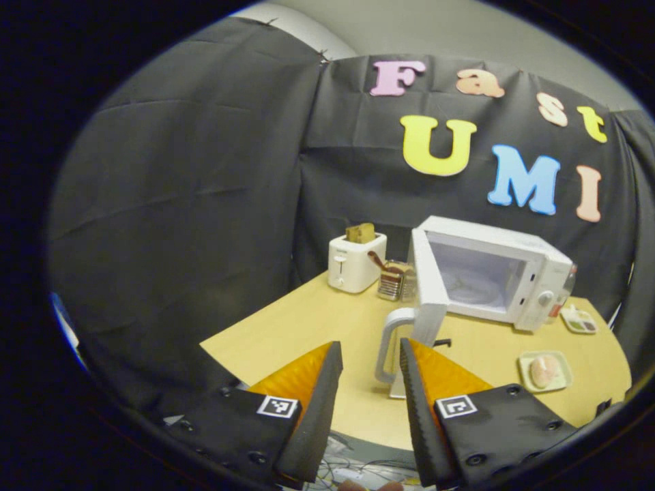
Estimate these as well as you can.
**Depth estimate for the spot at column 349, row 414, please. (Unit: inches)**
10.3in

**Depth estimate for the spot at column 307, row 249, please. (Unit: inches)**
46.1in

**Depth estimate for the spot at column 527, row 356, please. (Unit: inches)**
11.4in

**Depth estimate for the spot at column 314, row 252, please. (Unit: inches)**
45.9in

